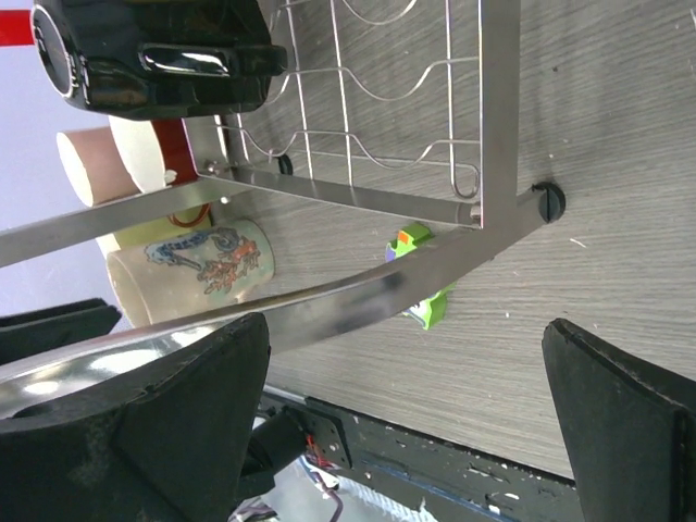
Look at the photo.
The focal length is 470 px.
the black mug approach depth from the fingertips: 16.6 centimeters
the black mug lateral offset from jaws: left by 14.1 centimeters
